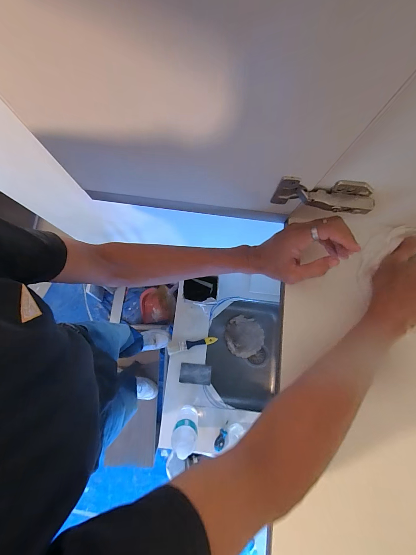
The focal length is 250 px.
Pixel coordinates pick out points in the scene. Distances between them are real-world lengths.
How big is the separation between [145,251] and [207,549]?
0.343m

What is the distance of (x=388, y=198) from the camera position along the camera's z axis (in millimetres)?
324

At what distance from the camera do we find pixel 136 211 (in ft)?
1.852

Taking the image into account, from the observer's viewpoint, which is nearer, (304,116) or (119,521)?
(119,521)

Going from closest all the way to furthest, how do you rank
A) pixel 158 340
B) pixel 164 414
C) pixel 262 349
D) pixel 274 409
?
1. pixel 274 409
2. pixel 164 414
3. pixel 262 349
4. pixel 158 340

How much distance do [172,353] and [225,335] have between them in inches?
11.75

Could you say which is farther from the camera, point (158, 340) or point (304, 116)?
point (158, 340)

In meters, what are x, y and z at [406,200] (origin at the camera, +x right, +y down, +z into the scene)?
(0.255, -0.100, 0.329)

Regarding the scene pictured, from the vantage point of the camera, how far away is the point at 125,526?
172mm

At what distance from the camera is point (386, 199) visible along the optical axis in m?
0.326

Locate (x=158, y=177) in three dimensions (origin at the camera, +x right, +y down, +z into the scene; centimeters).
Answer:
(-6.5, -13.1, 32.0)

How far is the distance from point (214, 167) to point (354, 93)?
15.2cm

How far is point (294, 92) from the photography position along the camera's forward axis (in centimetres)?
22.0

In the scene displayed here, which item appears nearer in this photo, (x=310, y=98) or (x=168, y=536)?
(x=168, y=536)

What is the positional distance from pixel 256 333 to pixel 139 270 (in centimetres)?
86.6

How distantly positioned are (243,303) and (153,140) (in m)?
0.946

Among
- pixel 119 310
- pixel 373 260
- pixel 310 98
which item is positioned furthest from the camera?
pixel 119 310

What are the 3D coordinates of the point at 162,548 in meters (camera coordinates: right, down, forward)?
(-0.031, 0.178, 0.166)

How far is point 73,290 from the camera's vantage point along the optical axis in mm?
1770

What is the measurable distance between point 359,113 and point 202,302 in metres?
0.676

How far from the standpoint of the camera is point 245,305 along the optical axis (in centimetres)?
114.4

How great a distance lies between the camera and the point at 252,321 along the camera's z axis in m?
1.158

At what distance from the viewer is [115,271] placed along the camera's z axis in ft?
1.257
